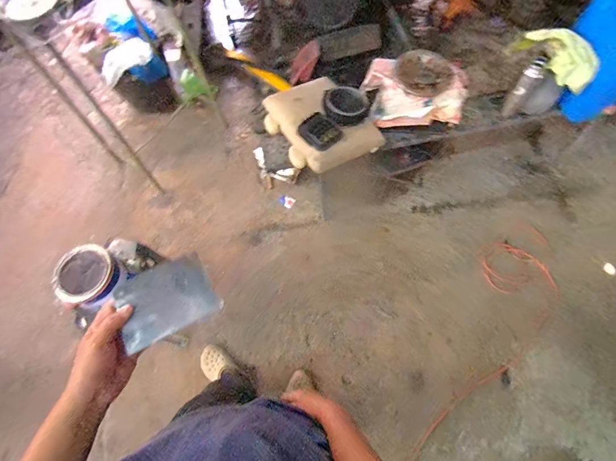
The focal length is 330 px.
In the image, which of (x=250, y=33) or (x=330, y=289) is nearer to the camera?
(x=330, y=289)

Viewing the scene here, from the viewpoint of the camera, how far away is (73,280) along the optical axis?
3.490 ft

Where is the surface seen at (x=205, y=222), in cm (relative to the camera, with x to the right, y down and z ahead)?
(-54.7, -4.4, 174.3)

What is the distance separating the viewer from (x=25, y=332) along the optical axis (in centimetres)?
161.0

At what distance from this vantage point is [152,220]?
1727mm

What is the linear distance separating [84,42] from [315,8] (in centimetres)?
135.0

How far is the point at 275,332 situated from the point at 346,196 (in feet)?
2.494

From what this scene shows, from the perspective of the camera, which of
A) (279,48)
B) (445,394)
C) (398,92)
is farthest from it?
(279,48)

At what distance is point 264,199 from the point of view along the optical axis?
1779 millimetres

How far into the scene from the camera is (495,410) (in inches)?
52.68

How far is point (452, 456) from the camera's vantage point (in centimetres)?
131.8

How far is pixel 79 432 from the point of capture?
424 millimetres

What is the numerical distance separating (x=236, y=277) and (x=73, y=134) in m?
1.459

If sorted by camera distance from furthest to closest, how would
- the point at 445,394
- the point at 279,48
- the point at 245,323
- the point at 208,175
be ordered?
1. the point at 279,48
2. the point at 208,175
3. the point at 245,323
4. the point at 445,394

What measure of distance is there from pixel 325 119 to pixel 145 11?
1.818 meters

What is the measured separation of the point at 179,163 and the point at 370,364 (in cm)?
145.4

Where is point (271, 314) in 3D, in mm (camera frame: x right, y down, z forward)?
(-172, 403, 1563)

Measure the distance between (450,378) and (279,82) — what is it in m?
1.878

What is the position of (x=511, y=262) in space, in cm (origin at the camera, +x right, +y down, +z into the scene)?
(97.4, 15.1, 156.8)

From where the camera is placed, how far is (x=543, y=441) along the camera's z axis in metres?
1.333

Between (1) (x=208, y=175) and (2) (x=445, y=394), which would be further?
(1) (x=208, y=175)

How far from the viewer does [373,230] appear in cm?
160.8

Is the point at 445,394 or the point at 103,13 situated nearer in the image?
the point at 445,394
